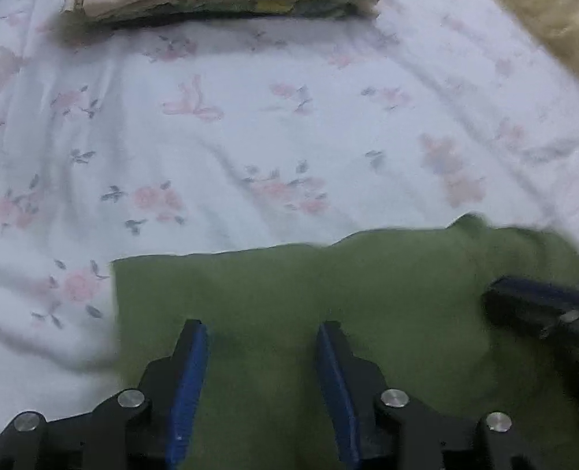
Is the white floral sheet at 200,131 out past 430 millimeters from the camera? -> Nope
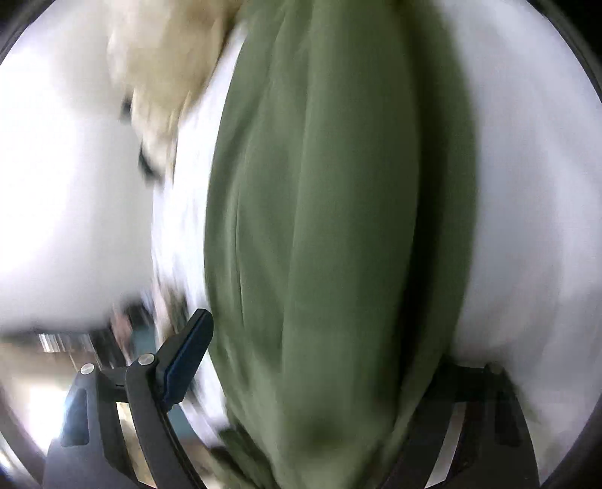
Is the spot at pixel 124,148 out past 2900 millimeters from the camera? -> Nope
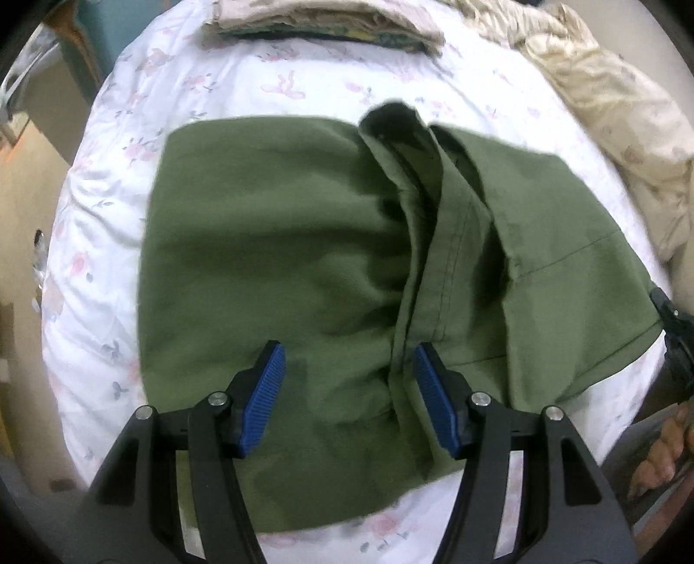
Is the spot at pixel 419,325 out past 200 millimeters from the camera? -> Nope
